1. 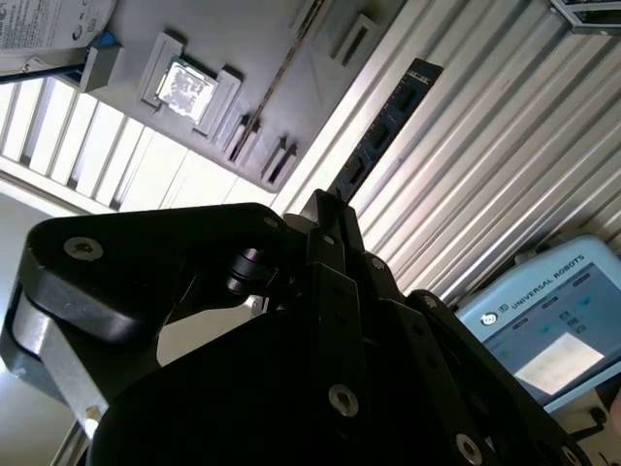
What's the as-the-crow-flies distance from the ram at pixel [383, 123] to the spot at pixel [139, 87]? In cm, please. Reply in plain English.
22.3 centimeters
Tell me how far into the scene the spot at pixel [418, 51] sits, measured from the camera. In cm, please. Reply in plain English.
It's roughly 29.8 centimeters from the lens.
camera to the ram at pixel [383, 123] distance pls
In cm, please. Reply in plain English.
The depth is 14.5 centimeters.
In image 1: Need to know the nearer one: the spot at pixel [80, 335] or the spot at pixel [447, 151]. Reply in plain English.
The spot at pixel [80, 335] is closest.
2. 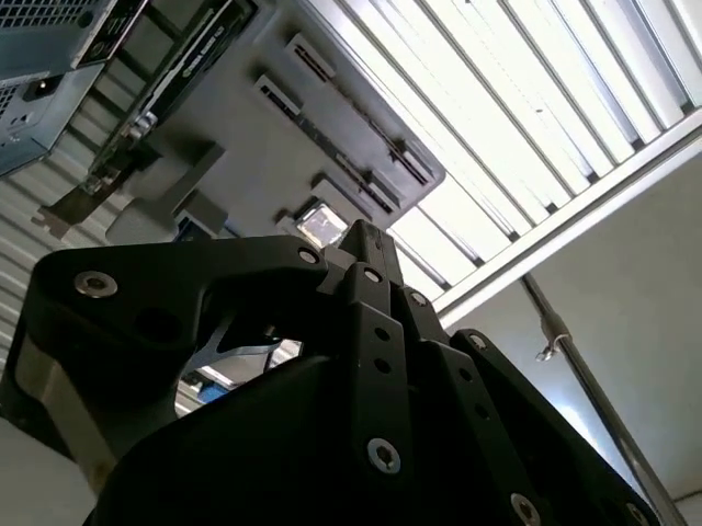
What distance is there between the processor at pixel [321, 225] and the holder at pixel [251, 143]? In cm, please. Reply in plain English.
I get 8.7 centimeters.
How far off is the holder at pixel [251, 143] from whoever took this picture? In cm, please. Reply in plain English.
Close to 34.3 centimeters.
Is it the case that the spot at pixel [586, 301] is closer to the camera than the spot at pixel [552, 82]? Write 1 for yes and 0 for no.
0
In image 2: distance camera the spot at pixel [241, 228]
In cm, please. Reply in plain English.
Somewhere near 38.3 centimeters.
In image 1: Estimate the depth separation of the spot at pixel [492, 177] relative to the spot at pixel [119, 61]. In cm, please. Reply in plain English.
6.7 centimeters, approximately.
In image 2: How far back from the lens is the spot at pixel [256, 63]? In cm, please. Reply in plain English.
It's roughly 31.2 centimeters from the lens.
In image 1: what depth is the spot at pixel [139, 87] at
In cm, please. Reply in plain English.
I'd estimate 28.8 centimeters.
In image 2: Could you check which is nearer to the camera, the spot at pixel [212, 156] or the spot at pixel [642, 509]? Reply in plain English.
The spot at pixel [642, 509] is nearer.
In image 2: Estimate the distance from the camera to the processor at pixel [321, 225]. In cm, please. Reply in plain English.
36.8 centimeters, roughly.
